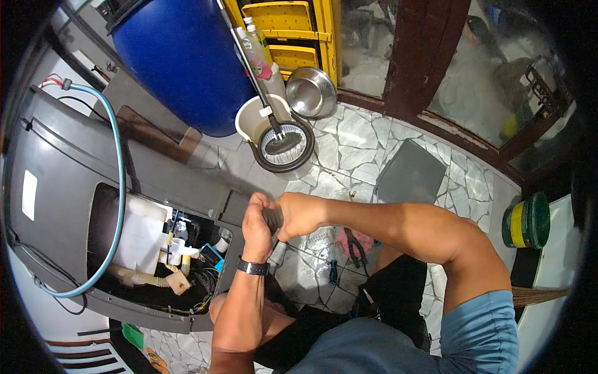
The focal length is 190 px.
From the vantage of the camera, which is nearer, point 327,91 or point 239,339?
point 239,339

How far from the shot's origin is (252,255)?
12.74 inches

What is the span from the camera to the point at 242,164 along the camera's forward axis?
1.018m

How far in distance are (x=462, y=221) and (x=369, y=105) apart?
3.043 feet

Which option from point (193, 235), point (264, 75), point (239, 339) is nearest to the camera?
point (239, 339)

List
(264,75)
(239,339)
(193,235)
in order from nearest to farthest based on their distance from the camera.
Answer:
(239,339) → (193,235) → (264,75)

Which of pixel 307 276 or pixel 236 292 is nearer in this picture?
pixel 236 292

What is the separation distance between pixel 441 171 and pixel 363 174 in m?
0.458

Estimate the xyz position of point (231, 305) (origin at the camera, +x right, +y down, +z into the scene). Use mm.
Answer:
(-119, 233, 300)

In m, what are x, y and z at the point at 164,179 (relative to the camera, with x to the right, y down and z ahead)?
(-0.286, -0.011, 0.356)

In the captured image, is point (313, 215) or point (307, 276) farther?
point (307, 276)

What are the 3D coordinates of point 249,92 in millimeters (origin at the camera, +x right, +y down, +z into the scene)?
(-228, -473, 887)

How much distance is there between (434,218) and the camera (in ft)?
0.692

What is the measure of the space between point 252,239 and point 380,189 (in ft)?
2.324

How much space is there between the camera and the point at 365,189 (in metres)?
0.861

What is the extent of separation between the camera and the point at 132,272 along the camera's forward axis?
0.357m

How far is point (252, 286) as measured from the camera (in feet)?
1.024

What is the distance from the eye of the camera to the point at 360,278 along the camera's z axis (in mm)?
742

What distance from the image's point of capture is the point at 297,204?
1.067 ft

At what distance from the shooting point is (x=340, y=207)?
28.7 centimetres

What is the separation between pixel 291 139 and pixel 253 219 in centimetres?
52.9

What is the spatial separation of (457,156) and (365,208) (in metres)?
1.001

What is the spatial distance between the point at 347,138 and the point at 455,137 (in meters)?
0.640
